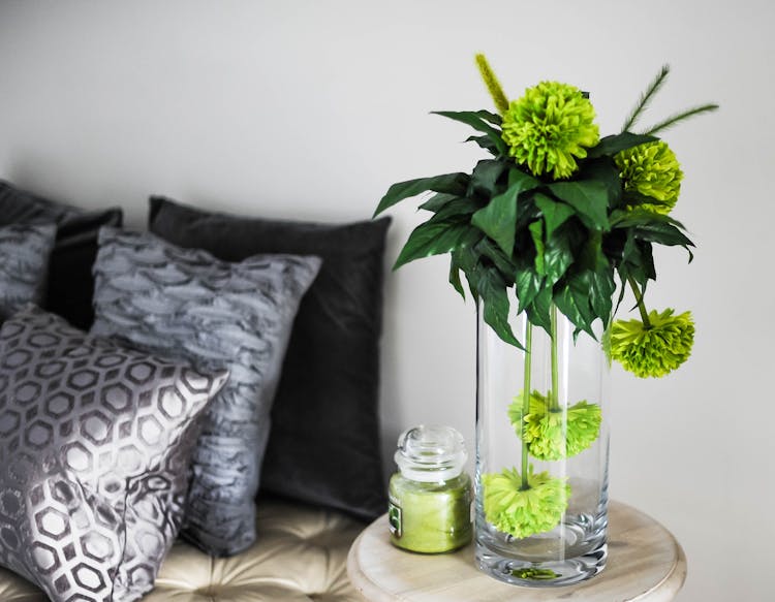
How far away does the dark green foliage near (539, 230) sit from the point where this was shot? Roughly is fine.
1.61 metres
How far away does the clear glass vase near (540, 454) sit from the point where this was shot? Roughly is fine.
1.70 metres
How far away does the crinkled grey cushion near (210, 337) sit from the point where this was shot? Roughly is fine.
2.18 metres
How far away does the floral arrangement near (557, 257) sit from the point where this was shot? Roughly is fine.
1.62 metres
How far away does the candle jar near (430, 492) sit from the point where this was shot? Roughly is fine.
1.83 metres
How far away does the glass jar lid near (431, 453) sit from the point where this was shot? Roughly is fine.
1.84 metres
